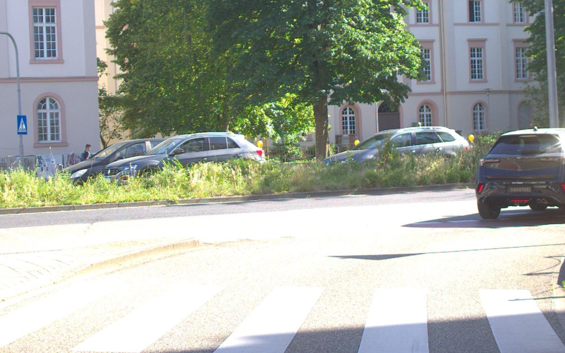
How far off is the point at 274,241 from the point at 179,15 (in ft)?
129

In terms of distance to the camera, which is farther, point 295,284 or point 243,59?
point 243,59

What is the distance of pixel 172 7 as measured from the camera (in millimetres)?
56398

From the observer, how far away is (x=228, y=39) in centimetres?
5524

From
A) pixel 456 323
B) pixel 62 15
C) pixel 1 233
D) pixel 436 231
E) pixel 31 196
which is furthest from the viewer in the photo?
pixel 62 15

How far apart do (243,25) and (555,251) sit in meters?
39.3

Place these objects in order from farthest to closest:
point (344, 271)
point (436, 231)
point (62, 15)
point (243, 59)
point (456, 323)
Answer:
point (62, 15)
point (243, 59)
point (436, 231)
point (344, 271)
point (456, 323)

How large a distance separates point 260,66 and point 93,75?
10608 mm

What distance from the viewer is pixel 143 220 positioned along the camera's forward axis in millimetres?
23340

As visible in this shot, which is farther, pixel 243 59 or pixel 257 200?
pixel 243 59

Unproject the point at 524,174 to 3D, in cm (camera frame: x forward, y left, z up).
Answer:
(2027, -388, 3)

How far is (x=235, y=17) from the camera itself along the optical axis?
52858 mm

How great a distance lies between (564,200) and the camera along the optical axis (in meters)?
20.0

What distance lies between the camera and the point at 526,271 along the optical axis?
14.3 m

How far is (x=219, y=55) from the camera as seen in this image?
58316 mm

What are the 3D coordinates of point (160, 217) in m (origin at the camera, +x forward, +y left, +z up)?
(24.24, 2.35, -0.79)

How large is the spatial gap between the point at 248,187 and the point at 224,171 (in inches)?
30.8

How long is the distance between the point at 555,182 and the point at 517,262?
211 inches

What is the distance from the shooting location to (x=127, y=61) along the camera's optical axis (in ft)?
228

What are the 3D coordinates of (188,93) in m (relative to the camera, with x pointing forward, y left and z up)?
(57.76, 4.34, 3.81)

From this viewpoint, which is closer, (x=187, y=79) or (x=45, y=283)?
(x=45, y=283)

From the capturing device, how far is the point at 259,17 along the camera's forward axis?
178 ft

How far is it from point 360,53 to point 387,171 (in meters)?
22.0
